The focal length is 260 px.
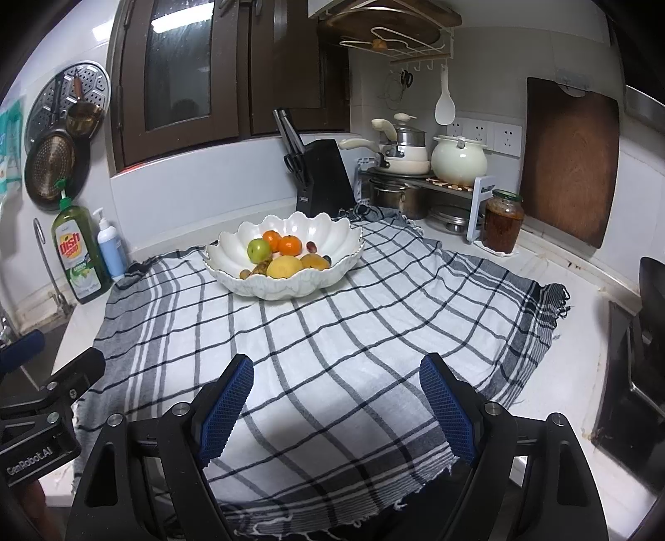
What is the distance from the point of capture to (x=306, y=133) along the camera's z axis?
2.369 feet

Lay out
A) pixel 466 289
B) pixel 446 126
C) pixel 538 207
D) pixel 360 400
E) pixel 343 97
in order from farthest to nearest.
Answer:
pixel 343 97
pixel 446 126
pixel 538 207
pixel 466 289
pixel 360 400

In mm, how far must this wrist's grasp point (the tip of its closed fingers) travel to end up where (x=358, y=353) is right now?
178

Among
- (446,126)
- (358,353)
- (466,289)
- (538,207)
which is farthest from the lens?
(446,126)

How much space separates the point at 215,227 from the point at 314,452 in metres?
0.600

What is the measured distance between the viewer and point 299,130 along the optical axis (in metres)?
0.706

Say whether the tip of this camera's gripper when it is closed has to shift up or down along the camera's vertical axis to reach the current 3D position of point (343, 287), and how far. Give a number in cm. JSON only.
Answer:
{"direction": "up", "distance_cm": 3.4}

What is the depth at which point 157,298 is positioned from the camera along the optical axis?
40.6 cm

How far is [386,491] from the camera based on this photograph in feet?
0.638

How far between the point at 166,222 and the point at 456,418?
0.713m

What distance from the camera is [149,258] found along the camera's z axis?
0.521 meters

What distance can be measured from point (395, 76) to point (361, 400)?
879 mm

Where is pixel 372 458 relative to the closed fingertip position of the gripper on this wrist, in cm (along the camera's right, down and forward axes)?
(3.5, 13.7, 8.6)

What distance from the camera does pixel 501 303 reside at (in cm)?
36.4

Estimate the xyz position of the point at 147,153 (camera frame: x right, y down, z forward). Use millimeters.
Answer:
(-494, -345, 468)

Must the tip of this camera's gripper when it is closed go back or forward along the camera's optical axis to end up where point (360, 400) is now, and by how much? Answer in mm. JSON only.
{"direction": "forward", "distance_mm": 124}

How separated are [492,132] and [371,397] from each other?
0.735m

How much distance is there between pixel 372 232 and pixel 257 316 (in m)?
0.384

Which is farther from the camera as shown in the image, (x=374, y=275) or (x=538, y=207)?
(x=538, y=207)

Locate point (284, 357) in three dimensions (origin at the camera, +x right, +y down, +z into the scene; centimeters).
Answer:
(-6.2, 8.6, 29.7)

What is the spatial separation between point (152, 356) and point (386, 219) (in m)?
0.627

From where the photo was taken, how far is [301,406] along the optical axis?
240 mm

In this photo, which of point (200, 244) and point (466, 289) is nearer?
point (466, 289)

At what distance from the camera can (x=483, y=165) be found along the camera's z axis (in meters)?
0.529

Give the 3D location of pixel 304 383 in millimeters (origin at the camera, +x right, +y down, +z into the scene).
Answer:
(-34, 106, 264)

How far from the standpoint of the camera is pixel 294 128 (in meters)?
0.522

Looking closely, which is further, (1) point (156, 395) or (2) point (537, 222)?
(2) point (537, 222)
